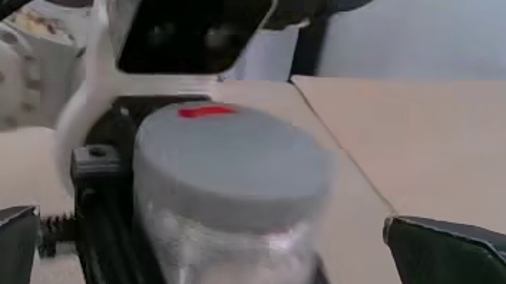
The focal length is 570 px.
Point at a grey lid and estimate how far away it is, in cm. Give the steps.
Pixel: (230, 168)
Endpoints: (136, 144), (327, 192)
Apparent size = √((327 - 136)² + (192 - 144)²) = 197 px
True size ≈ 4.5 cm
Depth = focal length × true size / apparent size = 570 × 4.5 / 197 = 13.0 cm
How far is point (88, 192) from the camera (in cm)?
16.1
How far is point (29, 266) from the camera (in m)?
0.099
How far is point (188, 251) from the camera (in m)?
0.117
